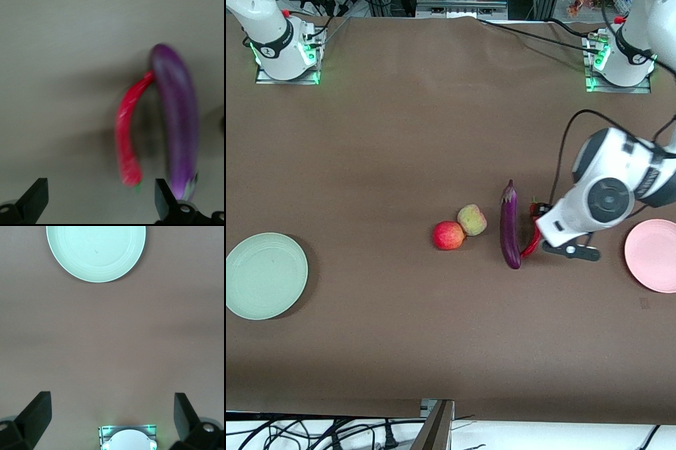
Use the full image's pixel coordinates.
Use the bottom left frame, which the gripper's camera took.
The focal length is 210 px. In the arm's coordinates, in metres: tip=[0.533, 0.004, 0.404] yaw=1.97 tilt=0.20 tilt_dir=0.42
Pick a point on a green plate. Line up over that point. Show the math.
Green plate: at (96, 234)
Spot straight below the gripper: (122, 296)
Error right in the image ≈ -0.058 m
Error up in the image ≈ 0.149 m
Image right, in the arm's axes = (cos(yaw), sin(yaw)) = (cos(1.97), sin(1.97)) = (-0.389, 0.921)
Image up, in the arm's axes = (-sin(yaw), cos(yaw)) = (-0.921, -0.389)
Move = error right × image right + error up × image up = -0.058 × (-0.389, 0.921) + 0.149 × (-0.921, -0.389) = (-0.115, -0.111) m
Target = tip + move = (0.533, 0.004) + (-0.115, -0.111) = (0.418, -0.107) m
Distance to move = √((-0.115)² + (-0.111)²) = 0.160 m
Already lined up (within 0.02 m)? 0.160 ≥ 0.02, so no
